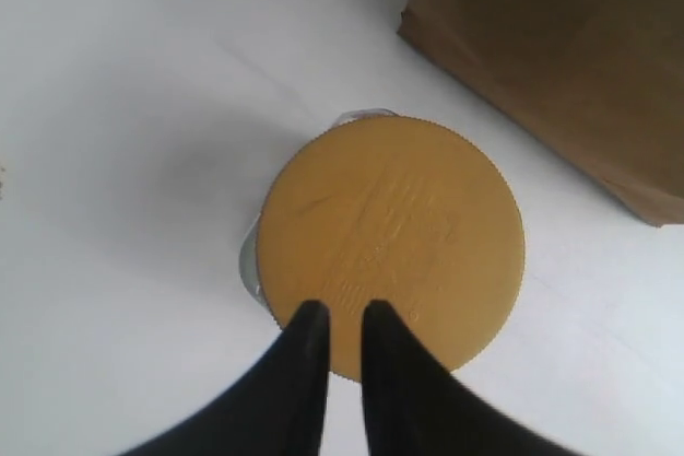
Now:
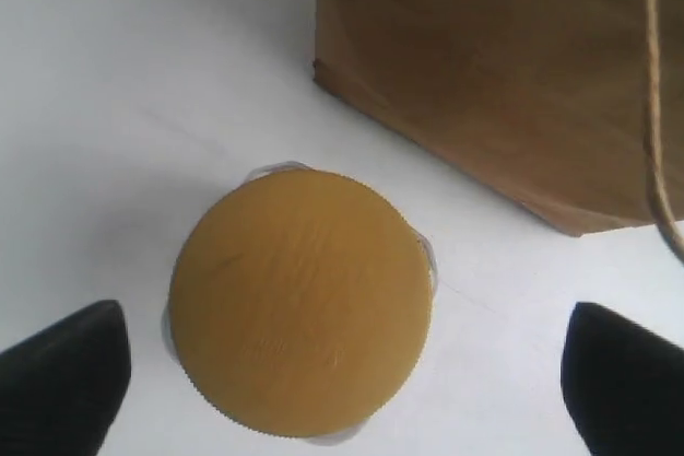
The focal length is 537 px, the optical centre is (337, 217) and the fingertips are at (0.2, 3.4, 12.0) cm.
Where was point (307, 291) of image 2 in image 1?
[395, 240]
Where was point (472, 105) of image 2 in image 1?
[575, 70]
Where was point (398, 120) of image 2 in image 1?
[485, 81]
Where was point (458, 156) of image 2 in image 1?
[545, 125]
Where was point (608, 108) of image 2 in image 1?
out of view
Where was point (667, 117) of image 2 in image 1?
out of view
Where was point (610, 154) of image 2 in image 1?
out of view
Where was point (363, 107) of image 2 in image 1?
[448, 65]
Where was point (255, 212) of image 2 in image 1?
[348, 156]
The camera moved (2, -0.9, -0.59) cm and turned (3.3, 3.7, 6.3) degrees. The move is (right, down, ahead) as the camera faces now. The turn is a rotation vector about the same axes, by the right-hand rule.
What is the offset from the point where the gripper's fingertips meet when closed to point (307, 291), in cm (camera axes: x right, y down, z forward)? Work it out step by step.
Same point in image 1: (395, 240)
Lens distortion: small
Corrected for the turn = (395, 240) rotated by (-3.3, -3.7, -6.3) degrees = (364, 266)
Disparity in x = 364 - 307 = 57 px
Pixels from centre = 364 - 337 = 27 px
Depth = (focal length * move right - pixels from centre * move ahead) / disparity = (537 * 2 - 27 * (-0.59)) / 57 = (1074 - (-15.93)) / 57 = 1089.93 / 57 = 19.1 cm
Right of the camera = (x - centre x) * depth / focal length = (307 - 337) * 19.1 / 537 = -1.1 cm
Down from the camera = (y - centre y) * depth / focal length = (291 - 217) * 19.1 / 537 = 2.6 cm
From the fingertips = (right, down, depth) - fingertips = (-1.1, 2.6, 19.1) - (0.2, 3.4, 12.0) = (-1.3, -0.8, 7.1) cm
Between the fingers? no
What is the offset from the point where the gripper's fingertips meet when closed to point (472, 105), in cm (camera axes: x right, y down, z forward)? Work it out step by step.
Same point in image 1: (575, 70)
Lens distortion: small
Corrected for the turn = (575, 70) rotated by (-3.3, -3.7, -6.3) degrees = (516, 84)
Disparity in x = 516 - 472 = 44 px
Pixels from centre = 516 - 337 = 179 px
Depth = (focal length * move right - pixels from centre * move ahead) / disparity = (537 * 2 - 179 * (-0.59)) / 44 = (1074 - (-105.61)) / 44 = 1179.61 / 44 = 26.8 cm
Right of the camera = (x - centre x) * depth / focal length = (472 - 337) * 26.8 / 537 = 6.7 cm
Down from the camera = (y - centre y) * depth / focal length = (105 - 217) * 26.8 / 537 = -5.6 cm
From the fingertips = (right, down, depth) - fingertips = (6.7, -5.6, 26.8) - (0.2, 3.4, 12.0) = (6.5, -9.0, 14.8) cm
Between the fingers? no
